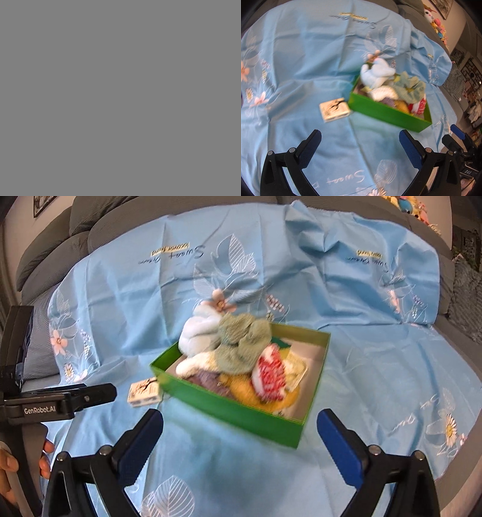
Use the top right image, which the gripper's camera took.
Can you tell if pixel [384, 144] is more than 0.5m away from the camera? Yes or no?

No

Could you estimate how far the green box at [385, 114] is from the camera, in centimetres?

25cm from the camera.

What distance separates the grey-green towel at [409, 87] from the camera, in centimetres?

The grey-green towel at [409, 87] sits about 23cm away.

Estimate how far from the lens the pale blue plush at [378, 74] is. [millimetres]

About 246mm.

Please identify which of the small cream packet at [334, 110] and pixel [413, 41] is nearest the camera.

The small cream packet at [334, 110], I think.

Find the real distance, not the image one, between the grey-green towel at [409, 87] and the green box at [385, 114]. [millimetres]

103mm

